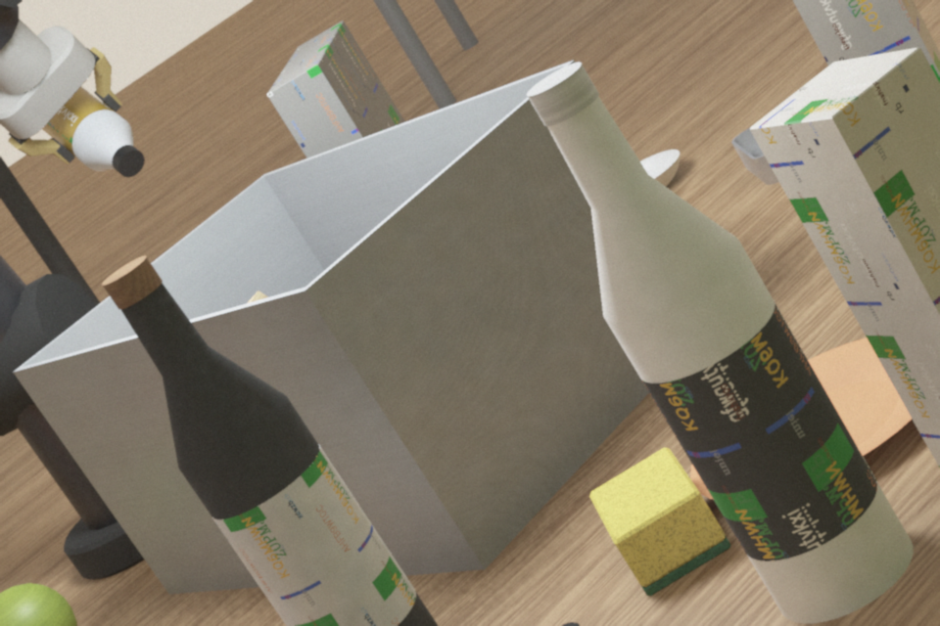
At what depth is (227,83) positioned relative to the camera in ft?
15.326

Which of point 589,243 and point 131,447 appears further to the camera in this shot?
point 131,447

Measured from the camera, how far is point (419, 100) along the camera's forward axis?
2.998 meters

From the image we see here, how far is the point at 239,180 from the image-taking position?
3.272 meters

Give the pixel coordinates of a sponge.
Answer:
[659,521]

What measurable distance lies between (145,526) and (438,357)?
1.233 ft

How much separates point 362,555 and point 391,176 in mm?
500

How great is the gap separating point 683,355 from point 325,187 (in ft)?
2.482

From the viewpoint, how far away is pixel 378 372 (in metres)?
1.248

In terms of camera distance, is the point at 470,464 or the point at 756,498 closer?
the point at 756,498

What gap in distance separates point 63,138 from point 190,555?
2.065 ft

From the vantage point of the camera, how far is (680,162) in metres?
1.884

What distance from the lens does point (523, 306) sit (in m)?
1.334

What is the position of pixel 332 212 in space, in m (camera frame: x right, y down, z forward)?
(-0.116, -0.085, 1.667)

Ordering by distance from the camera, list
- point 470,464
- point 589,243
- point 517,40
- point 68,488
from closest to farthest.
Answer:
point 470,464 < point 589,243 < point 68,488 < point 517,40

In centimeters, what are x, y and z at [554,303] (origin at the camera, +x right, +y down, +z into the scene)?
(5.8, -0.6, 135.2)

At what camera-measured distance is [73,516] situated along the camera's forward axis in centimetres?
195.6

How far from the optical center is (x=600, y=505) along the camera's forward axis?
116.0 cm
